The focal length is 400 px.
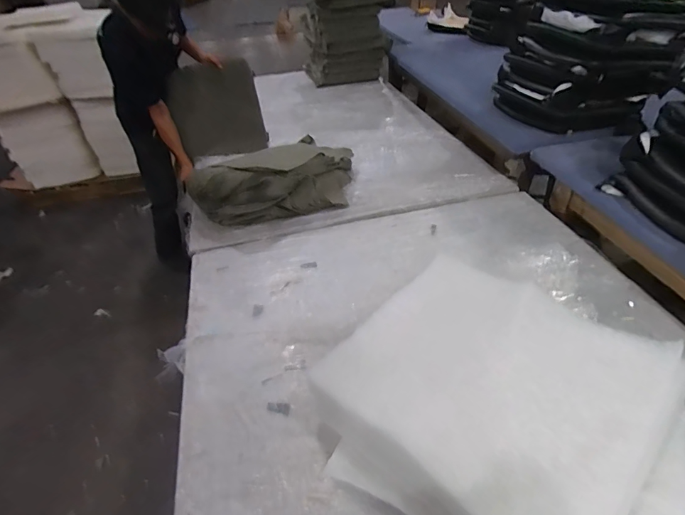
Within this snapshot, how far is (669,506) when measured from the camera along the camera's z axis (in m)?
0.635

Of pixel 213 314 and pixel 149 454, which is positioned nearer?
pixel 213 314

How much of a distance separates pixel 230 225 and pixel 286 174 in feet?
0.859

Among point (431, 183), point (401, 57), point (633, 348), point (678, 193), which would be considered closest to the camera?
point (633, 348)

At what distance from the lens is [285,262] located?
123.9cm

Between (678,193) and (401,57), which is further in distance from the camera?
(401,57)

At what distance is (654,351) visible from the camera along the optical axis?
76.5 centimetres

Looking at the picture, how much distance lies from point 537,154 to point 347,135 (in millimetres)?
872

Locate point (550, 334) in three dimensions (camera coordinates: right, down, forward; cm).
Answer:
(41.8, 15.5, 81.2)

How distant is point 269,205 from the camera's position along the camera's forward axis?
4.514 feet

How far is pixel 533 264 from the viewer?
3.801 ft

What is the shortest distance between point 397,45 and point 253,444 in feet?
8.431

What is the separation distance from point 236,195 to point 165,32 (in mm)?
812

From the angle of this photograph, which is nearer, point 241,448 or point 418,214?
point 241,448

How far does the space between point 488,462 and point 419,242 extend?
0.733 m

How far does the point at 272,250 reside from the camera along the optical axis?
129.5 centimetres

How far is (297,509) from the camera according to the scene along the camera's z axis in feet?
2.347

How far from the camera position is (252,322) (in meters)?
1.059

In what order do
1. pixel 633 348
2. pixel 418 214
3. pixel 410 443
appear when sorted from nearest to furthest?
pixel 410 443
pixel 633 348
pixel 418 214

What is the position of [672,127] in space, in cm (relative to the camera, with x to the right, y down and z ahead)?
(87.5, -34.4, 107.0)

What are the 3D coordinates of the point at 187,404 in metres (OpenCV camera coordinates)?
(-0.343, 0.326, 0.896)

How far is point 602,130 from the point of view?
1.540 m

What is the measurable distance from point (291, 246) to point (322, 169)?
33.8 cm
